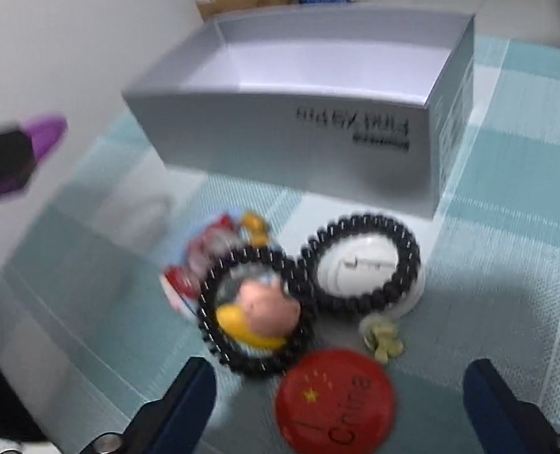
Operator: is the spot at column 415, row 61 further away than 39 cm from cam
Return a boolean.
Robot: false
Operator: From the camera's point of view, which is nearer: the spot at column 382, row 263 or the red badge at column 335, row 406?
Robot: The red badge at column 335, row 406 is the nearer one.
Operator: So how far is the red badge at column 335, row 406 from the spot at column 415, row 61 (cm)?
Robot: approx 18.9 cm
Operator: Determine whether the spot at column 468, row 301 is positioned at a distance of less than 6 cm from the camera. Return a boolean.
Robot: false
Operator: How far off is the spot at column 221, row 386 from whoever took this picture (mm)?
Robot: Close to 147 mm.
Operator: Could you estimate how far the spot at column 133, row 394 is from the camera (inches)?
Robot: I'd estimate 6.2 in.
